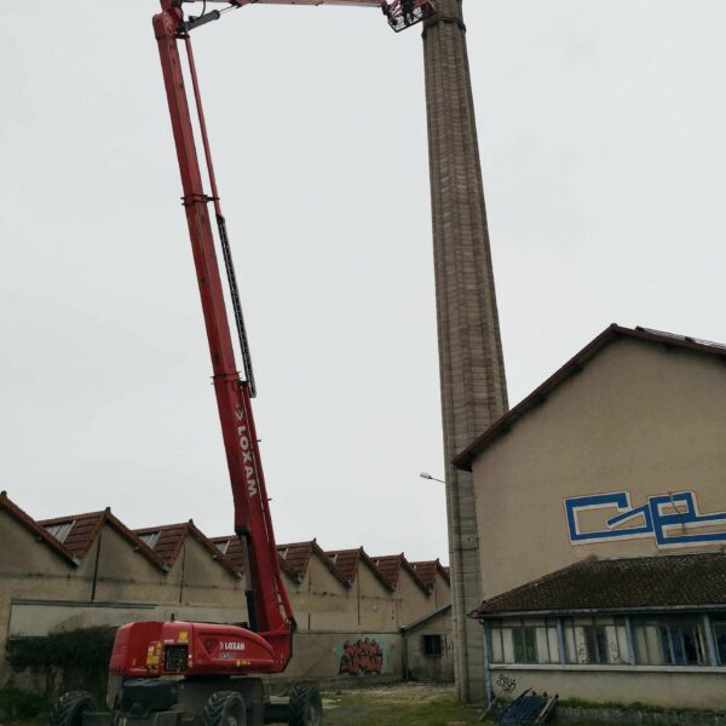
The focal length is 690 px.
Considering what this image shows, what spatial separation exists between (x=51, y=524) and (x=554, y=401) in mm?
22484

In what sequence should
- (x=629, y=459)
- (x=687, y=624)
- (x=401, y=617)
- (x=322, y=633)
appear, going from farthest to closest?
(x=401, y=617)
(x=322, y=633)
(x=629, y=459)
(x=687, y=624)

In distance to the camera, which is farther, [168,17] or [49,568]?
[49,568]

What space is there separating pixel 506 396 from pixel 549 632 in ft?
53.4

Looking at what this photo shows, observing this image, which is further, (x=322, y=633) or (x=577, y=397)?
(x=322, y=633)

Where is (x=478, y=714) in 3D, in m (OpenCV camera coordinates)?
(4.01, 12.20, 24.02)

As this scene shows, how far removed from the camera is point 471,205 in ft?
133

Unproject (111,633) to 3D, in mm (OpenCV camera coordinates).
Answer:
(-9287, 10003, 25594)

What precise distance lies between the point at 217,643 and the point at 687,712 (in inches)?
520

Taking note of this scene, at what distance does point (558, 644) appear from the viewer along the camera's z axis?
21828 millimetres

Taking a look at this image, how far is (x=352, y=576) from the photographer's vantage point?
4147 cm

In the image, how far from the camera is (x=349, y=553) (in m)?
43.2

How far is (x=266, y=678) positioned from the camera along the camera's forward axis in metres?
33.2

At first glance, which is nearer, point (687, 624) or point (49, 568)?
point (687, 624)

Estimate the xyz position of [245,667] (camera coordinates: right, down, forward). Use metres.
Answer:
(-2.59, 6.68, 15.20)

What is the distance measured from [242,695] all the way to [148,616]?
14864mm

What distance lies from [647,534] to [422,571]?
29.0 metres

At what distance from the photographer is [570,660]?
70.4 ft

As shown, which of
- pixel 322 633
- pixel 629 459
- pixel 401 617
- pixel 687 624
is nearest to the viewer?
pixel 687 624

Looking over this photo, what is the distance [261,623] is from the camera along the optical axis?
16.8m

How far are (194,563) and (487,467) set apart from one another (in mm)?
14515

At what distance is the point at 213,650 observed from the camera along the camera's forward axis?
14.5m

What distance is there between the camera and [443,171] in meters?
41.6
